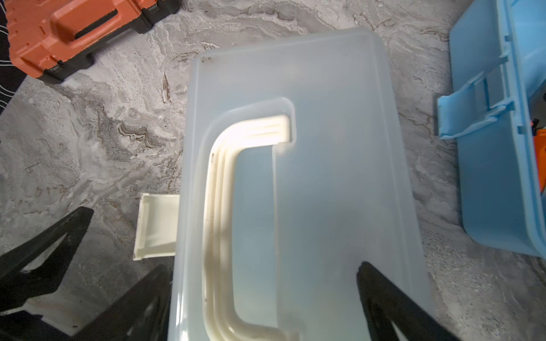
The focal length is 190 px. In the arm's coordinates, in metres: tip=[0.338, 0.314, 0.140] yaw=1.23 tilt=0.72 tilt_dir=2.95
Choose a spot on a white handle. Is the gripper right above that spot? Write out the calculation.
White handle: at (268, 130)
Going straight down, the gripper lands at: (281, 244)
Error right in the image ≈ 0.000 m
Error up in the image ≈ 0.073 m
Image right, in the arm's axes = (cos(yaw), sin(yaw)) = (cos(1.23), sin(1.23)) = (0.334, 0.942)
Image up, in the arm's axes = (-sin(yaw), cos(yaw)) = (-0.942, 0.334)
Move = error right × image right + error up × image up = 0.000 × (0.334, 0.942) + 0.073 × (-0.942, 0.334) = (-0.069, 0.024) m
Target = tip + move = (0.338, 0.314) + (-0.069, 0.024) = (0.269, 0.338) m
Distance to move = √((-0.069)² + 0.024²) = 0.073 m
Lined up (within 0.02 m)? 0.073 ≥ 0.02, so no
